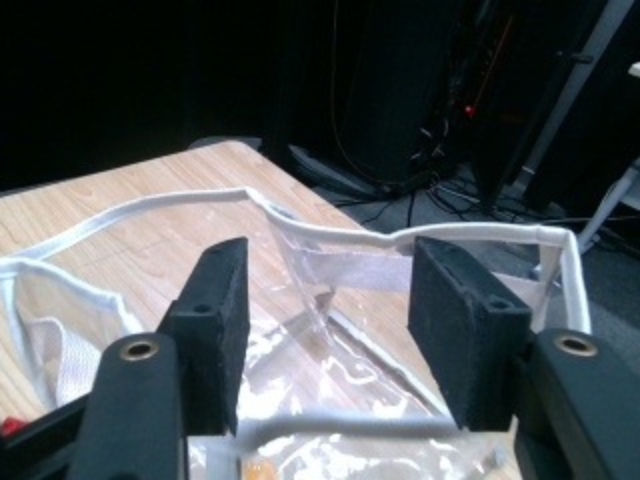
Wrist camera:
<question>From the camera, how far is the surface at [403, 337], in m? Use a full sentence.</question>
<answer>Along the camera's viewing axis, the surface at [403, 337] is 0.419m out.</answer>
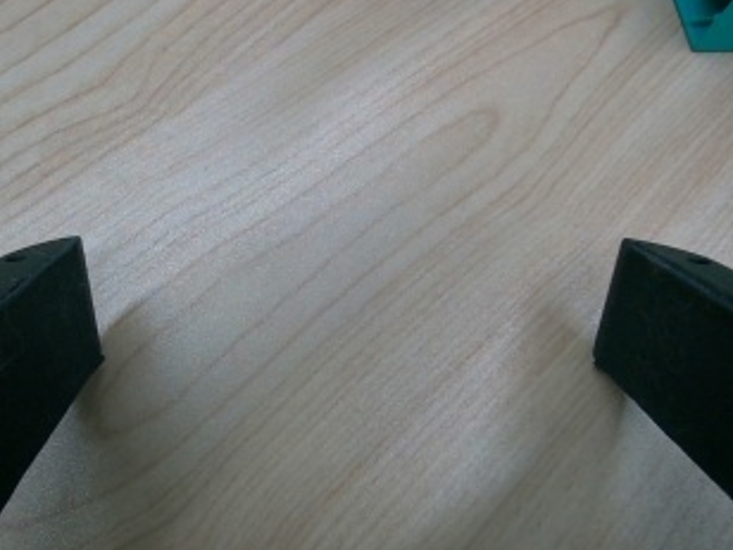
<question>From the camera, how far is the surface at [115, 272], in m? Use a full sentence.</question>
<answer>Along the camera's viewing axis, the surface at [115, 272] is 0.096m out.</answer>
